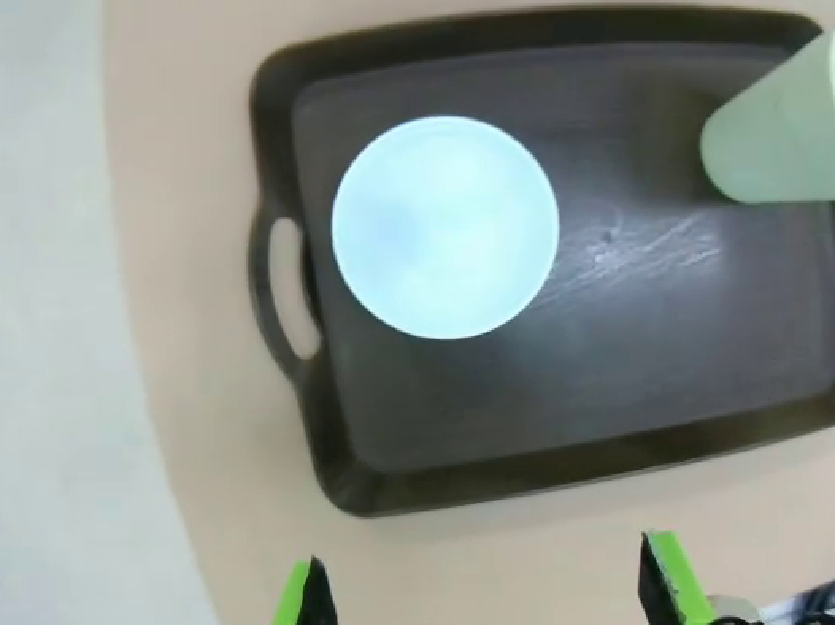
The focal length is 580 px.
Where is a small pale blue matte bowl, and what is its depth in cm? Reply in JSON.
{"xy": [443, 208], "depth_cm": 31.8}
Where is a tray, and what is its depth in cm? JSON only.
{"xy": [700, 327], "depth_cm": 37.3}
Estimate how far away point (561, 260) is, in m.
0.352
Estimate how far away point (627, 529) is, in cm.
39.3
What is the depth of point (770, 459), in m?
0.405
